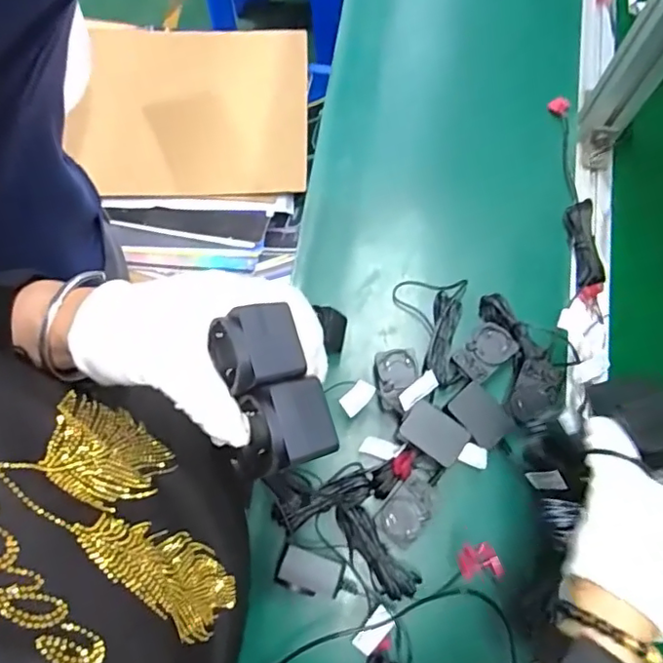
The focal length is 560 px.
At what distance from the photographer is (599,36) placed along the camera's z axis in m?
0.689

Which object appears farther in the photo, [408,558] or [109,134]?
[109,134]

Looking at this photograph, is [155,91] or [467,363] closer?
[467,363]

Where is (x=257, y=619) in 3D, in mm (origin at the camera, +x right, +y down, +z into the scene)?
(-68, 267, 519)

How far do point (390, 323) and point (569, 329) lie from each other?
0.576 ft

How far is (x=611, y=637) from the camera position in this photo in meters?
0.287

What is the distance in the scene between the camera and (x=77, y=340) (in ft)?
0.913

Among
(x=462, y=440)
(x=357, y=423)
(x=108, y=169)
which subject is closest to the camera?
(x=462, y=440)

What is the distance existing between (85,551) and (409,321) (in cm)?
42.7

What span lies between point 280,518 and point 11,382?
339mm

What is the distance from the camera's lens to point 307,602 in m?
0.523

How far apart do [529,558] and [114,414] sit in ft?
1.282

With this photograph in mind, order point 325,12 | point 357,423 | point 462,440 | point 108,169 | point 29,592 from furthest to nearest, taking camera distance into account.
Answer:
1. point 325,12
2. point 108,169
3. point 357,423
4. point 462,440
5. point 29,592

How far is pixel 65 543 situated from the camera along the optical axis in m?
0.212

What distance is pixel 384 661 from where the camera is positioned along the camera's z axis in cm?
49.7

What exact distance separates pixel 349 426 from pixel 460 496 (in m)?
0.128

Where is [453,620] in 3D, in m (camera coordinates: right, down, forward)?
(0.109, 0.257, 0.498)

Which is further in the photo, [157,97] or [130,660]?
[157,97]

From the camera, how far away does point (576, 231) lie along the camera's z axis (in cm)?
59.2

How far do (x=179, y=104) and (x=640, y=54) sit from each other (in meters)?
0.667

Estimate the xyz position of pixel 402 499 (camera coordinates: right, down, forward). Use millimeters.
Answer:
(65, 155, 516)

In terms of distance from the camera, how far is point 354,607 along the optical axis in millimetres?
517

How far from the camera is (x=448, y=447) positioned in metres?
0.505
